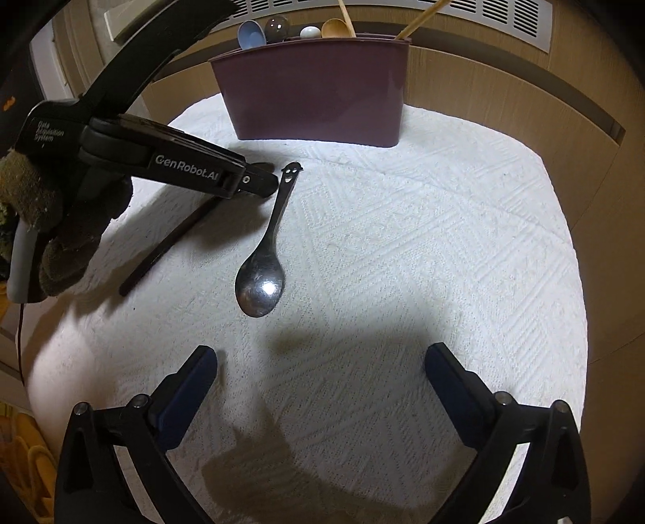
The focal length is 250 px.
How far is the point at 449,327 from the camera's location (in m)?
0.12

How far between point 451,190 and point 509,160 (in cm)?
11.6

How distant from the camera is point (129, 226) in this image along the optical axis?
7.49 inches

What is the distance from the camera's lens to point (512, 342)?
0.11m

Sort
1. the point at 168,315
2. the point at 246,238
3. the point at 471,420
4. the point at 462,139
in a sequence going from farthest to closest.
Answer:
the point at 462,139 > the point at 246,238 > the point at 168,315 > the point at 471,420

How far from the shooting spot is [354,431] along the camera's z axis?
0.316 ft

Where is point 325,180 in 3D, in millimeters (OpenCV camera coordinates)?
(3, -73, 186)

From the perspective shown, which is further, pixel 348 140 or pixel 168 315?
pixel 348 140

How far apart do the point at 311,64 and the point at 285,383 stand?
8.98 inches

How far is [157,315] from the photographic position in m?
0.14

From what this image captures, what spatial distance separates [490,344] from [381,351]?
6.3cm

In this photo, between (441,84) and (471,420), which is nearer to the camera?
(471,420)

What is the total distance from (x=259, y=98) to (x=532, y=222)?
0.27 metres

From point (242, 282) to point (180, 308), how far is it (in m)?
0.05

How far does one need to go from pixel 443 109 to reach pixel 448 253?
236 mm

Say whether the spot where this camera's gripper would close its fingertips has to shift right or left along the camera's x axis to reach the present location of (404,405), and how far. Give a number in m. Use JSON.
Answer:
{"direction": "right", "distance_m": 0.038}

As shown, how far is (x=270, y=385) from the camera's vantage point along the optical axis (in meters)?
0.11

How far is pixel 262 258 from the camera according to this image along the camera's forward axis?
0.468ft

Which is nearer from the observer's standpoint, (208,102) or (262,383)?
(262,383)

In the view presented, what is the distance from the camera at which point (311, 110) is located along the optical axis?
19.2 centimetres

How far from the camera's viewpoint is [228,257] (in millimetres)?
155

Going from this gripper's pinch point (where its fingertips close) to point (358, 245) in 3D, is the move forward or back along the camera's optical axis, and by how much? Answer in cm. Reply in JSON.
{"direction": "forward", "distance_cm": 2.1}

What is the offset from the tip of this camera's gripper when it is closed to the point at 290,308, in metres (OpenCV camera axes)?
(-0.018, -0.018, 0.004)

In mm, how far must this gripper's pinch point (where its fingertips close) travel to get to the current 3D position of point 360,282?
39

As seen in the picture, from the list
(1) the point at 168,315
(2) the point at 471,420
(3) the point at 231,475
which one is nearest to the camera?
(2) the point at 471,420

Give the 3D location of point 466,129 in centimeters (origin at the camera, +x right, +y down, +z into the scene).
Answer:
(17.2, -17.1, 22.1)

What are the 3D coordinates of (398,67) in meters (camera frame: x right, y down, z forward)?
(0.060, -0.160, 0.136)
